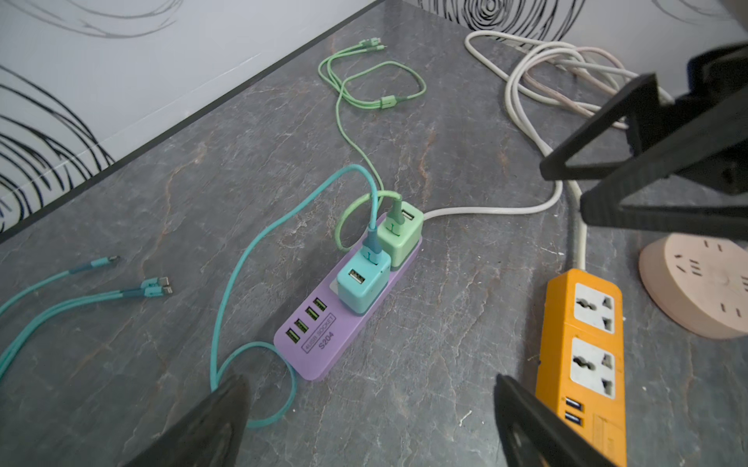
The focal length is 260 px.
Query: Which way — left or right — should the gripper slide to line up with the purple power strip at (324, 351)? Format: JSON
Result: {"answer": "left"}
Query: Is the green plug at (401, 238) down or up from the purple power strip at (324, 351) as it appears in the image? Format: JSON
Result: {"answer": "up"}
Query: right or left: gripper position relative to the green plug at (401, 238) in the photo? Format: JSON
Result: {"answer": "left"}
